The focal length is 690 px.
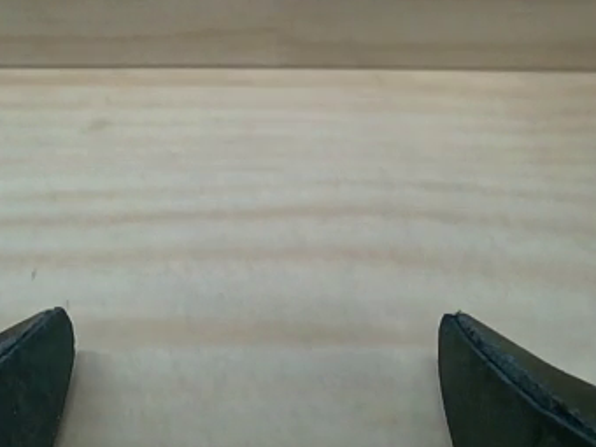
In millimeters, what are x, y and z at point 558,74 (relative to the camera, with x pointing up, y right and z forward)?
(52, 90, 243)

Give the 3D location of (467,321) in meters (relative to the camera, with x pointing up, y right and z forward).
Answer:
(-0.020, 0.033, 0.137)

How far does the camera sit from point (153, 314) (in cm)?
16.5

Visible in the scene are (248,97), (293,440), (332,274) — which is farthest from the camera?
(248,97)

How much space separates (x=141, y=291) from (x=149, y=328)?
12 mm

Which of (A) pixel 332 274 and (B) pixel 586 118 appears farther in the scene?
(B) pixel 586 118

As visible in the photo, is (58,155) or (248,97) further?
(248,97)

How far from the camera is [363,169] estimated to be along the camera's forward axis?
0.670 ft

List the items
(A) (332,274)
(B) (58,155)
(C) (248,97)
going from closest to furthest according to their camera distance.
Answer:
1. (A) (332,274)
2. (B) (58,155)
3. (C) (248,97)

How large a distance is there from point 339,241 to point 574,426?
0.104m

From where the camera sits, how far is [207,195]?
0.194m

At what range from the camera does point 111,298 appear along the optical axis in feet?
0.550

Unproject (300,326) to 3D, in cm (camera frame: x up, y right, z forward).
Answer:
(-2.5, 0.1, 16.4)

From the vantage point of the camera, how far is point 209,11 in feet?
0.727

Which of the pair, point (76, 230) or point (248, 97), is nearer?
point (76, 230)

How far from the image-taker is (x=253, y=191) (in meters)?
0.196

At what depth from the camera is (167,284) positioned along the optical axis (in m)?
0.172

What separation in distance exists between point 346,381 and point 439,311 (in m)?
0.031

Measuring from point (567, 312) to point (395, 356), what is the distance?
0.046m

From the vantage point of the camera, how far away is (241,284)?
0.173 m

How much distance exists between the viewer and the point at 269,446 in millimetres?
143

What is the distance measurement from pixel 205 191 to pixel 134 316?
0.046 meters

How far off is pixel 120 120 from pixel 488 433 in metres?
0.150
